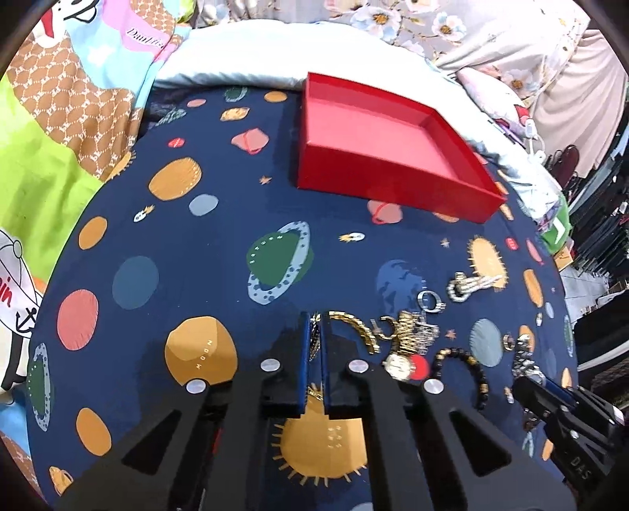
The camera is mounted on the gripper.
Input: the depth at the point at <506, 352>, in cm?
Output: ~16.7 cm
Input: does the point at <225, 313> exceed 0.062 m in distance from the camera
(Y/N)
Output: Y
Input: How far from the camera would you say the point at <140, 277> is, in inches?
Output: ~5.4 in
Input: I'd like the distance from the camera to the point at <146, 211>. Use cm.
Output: ~16.7 cm
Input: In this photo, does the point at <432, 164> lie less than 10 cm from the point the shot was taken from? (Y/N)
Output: N
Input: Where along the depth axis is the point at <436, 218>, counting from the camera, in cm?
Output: ~23.5 cm
